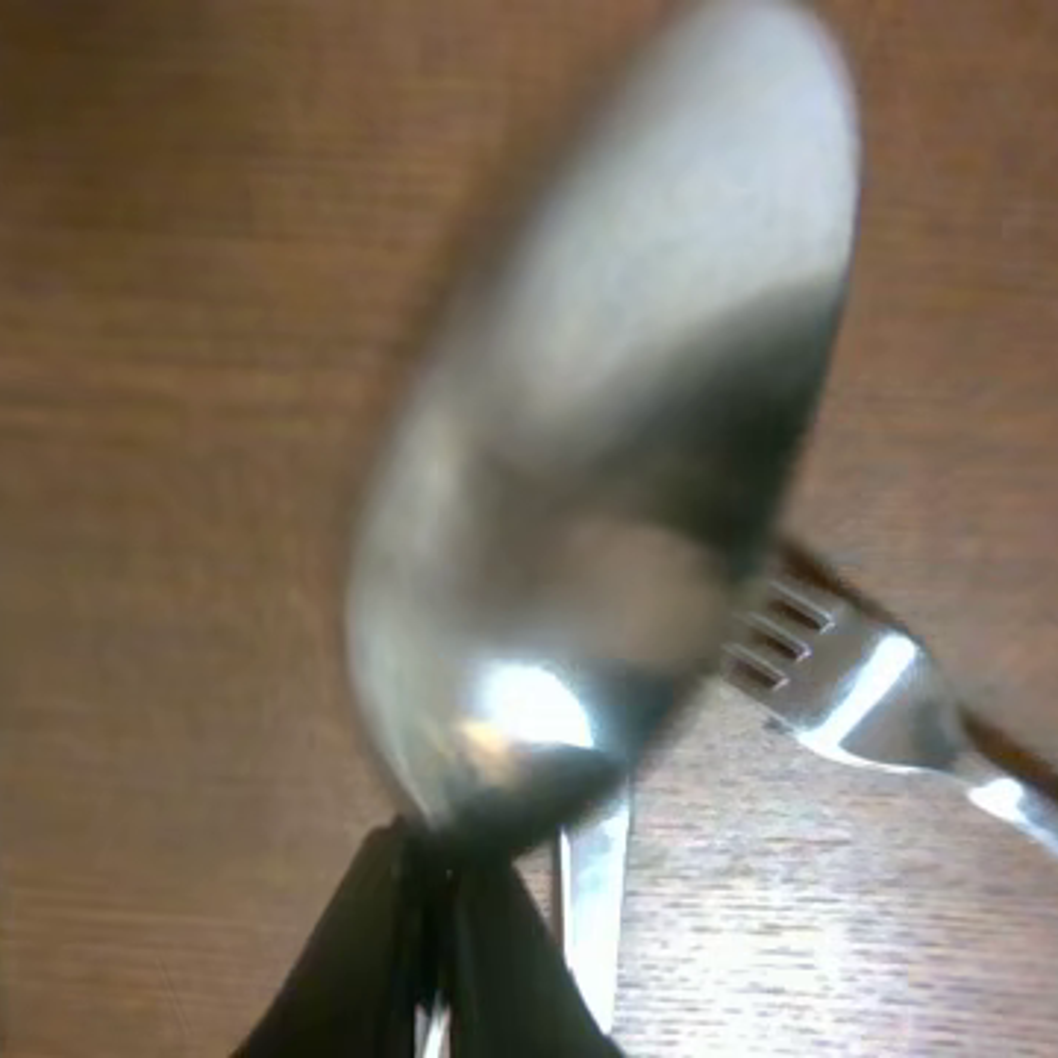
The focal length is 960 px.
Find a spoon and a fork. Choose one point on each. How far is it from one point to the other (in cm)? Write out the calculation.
Spoon: pixel (721, 166), depth ≈ 15.7 cm
Fork: pixel (827, 659), depth ≈ 17.9 cm
Offset in the image plane ≈ 8.9 cm
Depth offset = 17.9 - 15.7 = 2.2 cm
Distance = √(offset in the image plane² + depth offset²) = √(8.9² + 2.2²) = 9.2 cm
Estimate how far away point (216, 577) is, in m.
0.18
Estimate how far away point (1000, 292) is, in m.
0.16
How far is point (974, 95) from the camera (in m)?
0.15
